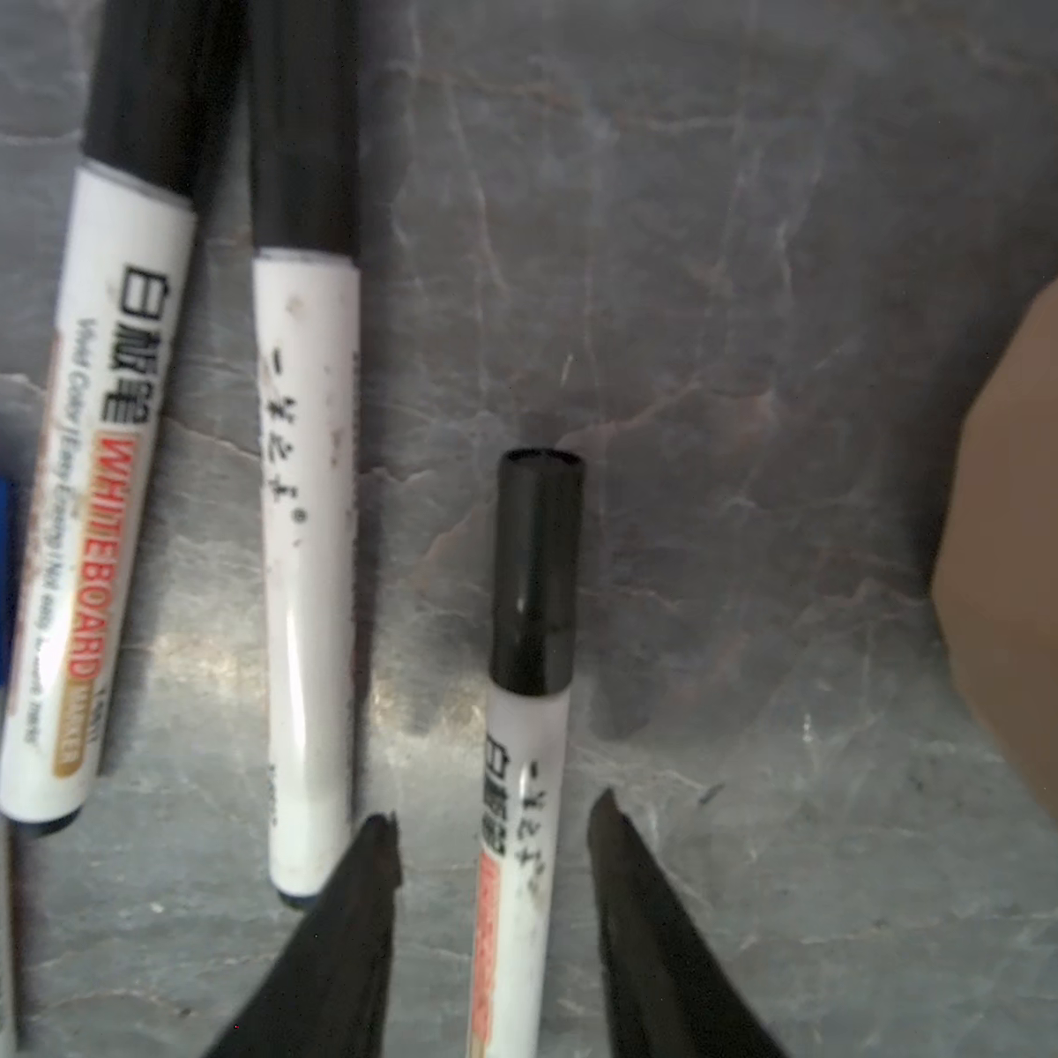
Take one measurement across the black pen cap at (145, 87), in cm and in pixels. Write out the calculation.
Actual size ≈ 1.4 cm
Edges: (93, 79), (210, 98)
Apparent size = √((210 - 93)² + (98 - 79)²) = 119 px
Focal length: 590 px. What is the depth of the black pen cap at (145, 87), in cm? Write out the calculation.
Distance = focal length · actual size / apparent size = 590 · 1.4 / 119 = 6.9 cm
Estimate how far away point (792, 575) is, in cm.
9.9
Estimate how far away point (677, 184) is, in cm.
8.2
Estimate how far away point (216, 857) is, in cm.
11.9
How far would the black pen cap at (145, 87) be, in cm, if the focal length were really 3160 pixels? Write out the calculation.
Distance = focal length · actual size / apparent size = 3160 · 1.4 / 119 = 37.2 cm
